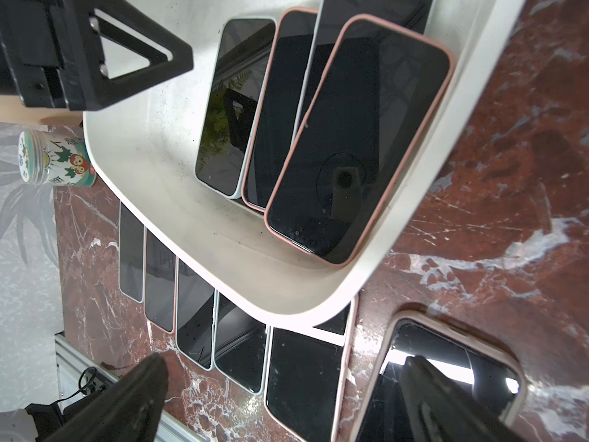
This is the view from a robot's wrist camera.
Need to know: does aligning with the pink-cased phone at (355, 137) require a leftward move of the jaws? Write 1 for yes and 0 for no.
0
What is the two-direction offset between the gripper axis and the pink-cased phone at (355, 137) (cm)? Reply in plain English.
To center the pink-cased phone at (355, 137) on the tool axis, the gripper moves 4.7 centimetres right and 6.0 centimetres up.
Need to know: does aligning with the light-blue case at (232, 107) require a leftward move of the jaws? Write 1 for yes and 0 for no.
1
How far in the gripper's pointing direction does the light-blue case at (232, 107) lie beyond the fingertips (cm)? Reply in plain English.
The gripper's remaining advance to be level with the light-blue case at (232, 107) is 19.6 centimetres.
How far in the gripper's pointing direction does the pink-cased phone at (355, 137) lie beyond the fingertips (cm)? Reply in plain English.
Projected onto the approach axis, the distance from the fingertips to the pink-cased phone at (355, 137) comes to 11.3 centimetres.
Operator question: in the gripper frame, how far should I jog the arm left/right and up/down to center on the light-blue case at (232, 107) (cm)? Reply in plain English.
To center the light-blue case at (232, 107) on the tool axis, the gripper moves 5.1 centimetres left and 7.3 centimetres up.
